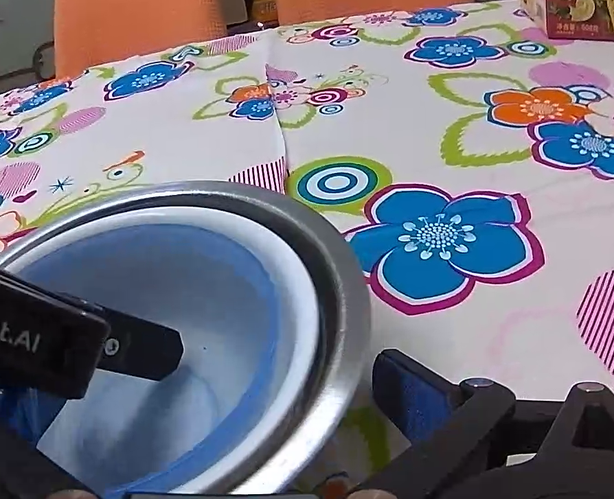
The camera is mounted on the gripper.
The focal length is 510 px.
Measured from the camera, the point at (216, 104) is 373mm away.
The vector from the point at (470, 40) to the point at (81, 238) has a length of 385mm.
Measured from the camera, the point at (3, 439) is 64mm away.
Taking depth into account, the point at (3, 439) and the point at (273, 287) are 81mm apart.
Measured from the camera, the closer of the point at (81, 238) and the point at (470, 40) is the point at (81, 238).
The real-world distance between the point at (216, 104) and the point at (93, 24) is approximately 705mm.
